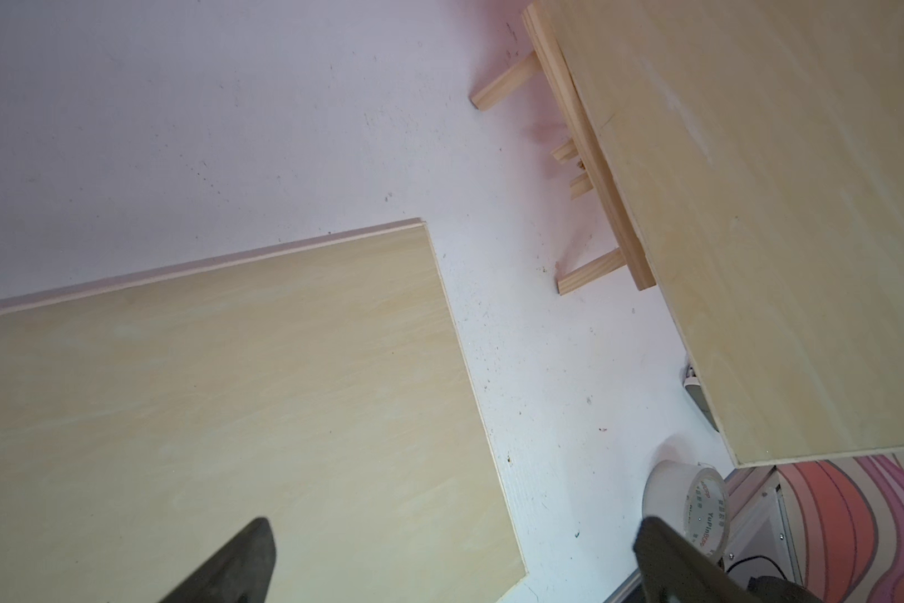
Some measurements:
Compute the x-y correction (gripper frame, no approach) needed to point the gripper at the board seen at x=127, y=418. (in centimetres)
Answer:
Left: 17.9 cm / down: 4.5 cm.
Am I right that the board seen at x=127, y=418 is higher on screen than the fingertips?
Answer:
Yes.
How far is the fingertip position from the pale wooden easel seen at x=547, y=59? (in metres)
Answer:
0.316 m.
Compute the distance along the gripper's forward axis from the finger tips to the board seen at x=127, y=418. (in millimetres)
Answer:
99 mm.
